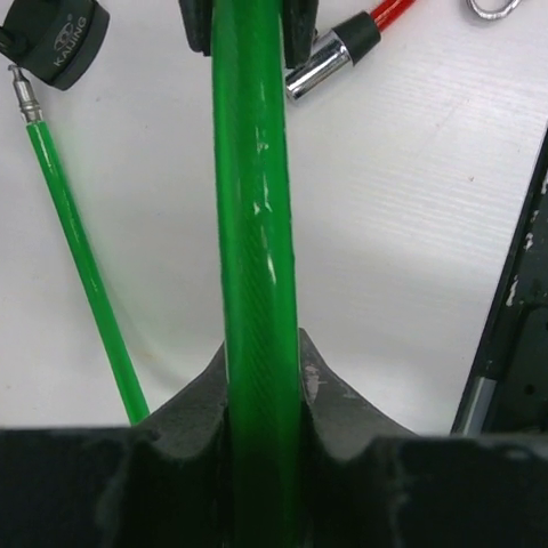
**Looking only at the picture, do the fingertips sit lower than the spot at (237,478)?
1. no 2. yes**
1.

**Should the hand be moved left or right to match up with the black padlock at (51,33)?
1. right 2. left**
2.

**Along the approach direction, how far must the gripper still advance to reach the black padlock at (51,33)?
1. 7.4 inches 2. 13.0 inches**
1.

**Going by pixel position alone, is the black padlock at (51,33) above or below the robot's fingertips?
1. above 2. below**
1.

